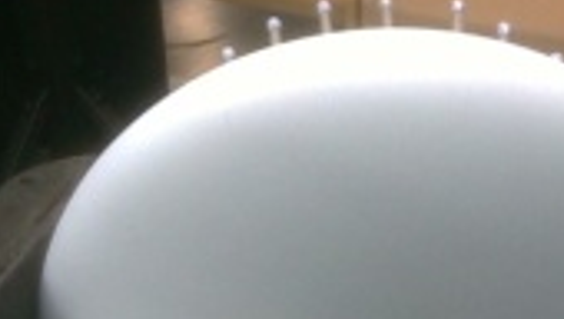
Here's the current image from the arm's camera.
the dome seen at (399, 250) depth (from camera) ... 7 centimetres
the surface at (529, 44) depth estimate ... 151 centimetres
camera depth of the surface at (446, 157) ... 7 centimetres
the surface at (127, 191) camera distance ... 7 centimetres
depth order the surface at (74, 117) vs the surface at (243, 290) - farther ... The surface at (74, 117)
